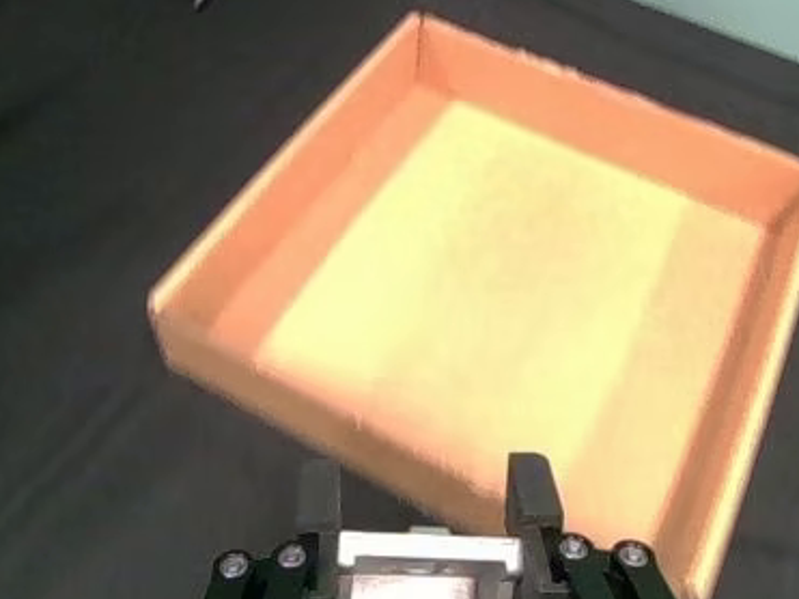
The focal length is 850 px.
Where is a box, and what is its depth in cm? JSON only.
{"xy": [498, 253], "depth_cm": 36.7}
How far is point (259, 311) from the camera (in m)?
0.342
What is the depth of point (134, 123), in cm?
41.2
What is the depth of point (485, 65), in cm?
40.8
